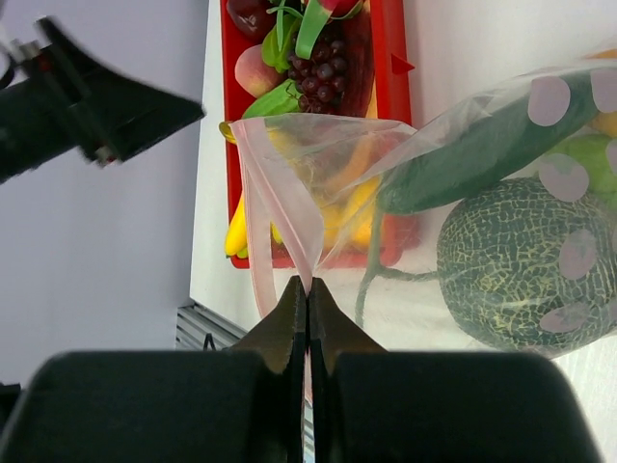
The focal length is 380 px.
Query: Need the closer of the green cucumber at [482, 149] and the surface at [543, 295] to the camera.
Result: the surface at [543, 295]
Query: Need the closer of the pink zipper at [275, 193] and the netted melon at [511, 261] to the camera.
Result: the pink zipper
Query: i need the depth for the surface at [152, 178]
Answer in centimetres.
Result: approx. 78.3cm
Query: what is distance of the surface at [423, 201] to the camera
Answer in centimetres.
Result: approx. 24.5cm
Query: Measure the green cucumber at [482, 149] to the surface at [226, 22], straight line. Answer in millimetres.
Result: approx. 492mm
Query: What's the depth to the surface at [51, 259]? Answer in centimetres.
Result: approx. 68.0cm
